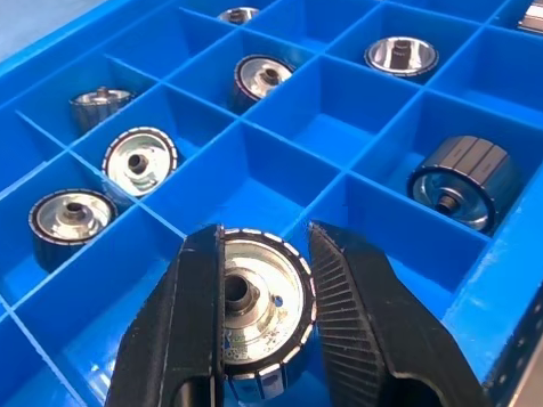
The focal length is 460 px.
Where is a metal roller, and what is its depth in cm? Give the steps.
Pixel: (269, 285)
Edges: (269, 234), (269, 397)
Span in pixels = 397 − 234 = 163 px
True span ≈ 3.5 cm
Distance from the camera = focal length × true span ÷ span in pixels = 460 × 3.5 ÷ 163 = 9.9 cm
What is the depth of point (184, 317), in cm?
6.9
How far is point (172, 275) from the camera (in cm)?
8.1
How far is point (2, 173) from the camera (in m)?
0.21
